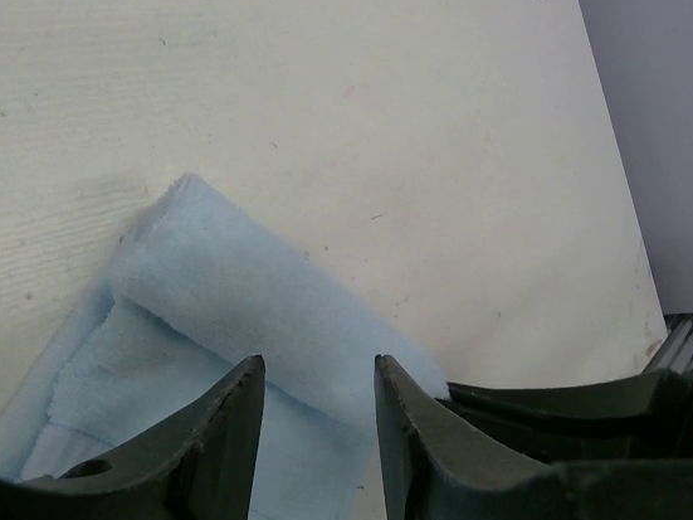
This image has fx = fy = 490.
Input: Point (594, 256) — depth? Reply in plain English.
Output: Its depth is about 50.0 cm.
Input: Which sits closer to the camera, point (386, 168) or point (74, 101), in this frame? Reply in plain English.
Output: That's point (74, 101).
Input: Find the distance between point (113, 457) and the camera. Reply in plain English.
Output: Close to 7.5 cm.
